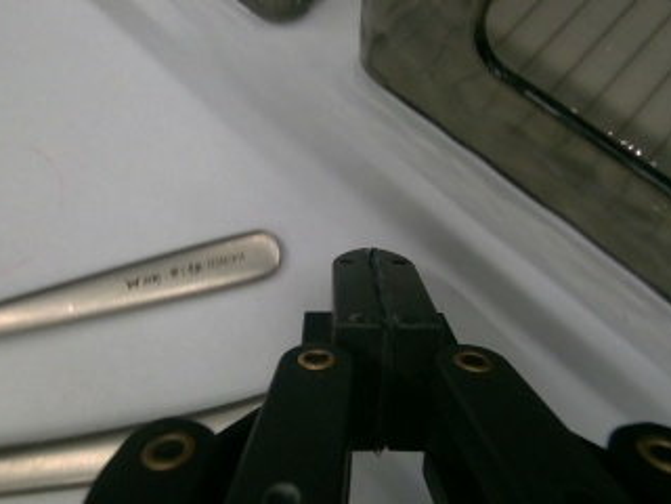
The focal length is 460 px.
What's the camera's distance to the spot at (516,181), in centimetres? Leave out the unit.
12.0

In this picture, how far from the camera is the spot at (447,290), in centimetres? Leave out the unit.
11.2

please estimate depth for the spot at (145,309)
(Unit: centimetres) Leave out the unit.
11.2

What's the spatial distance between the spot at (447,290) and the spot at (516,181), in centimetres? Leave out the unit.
3.5

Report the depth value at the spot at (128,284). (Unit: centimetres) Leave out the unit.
11.3

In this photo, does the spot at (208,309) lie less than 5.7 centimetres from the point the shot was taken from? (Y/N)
N

